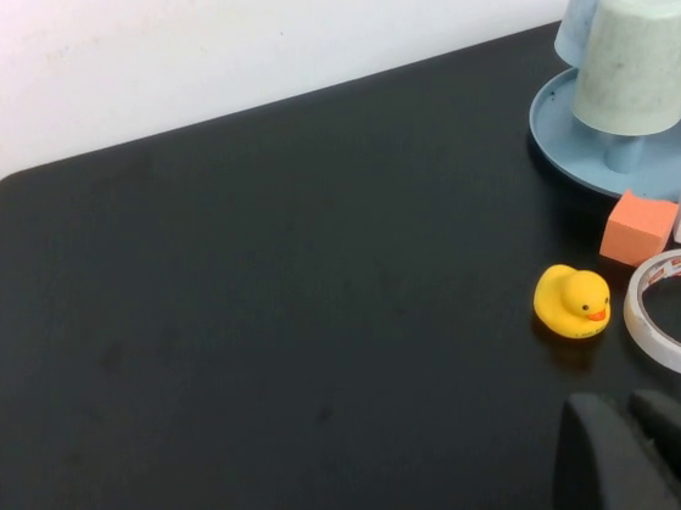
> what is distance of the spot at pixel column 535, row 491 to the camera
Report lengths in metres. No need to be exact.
I'd estimate 0.39 m.
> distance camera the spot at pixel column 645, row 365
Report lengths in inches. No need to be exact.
18 in, roughly.
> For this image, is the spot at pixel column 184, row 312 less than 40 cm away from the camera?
nope
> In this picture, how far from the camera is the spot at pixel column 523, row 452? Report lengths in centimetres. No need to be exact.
It's about 41 cm away.
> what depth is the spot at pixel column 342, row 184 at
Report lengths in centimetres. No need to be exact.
I'd say 58 cm.
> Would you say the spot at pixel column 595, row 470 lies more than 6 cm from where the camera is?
yep
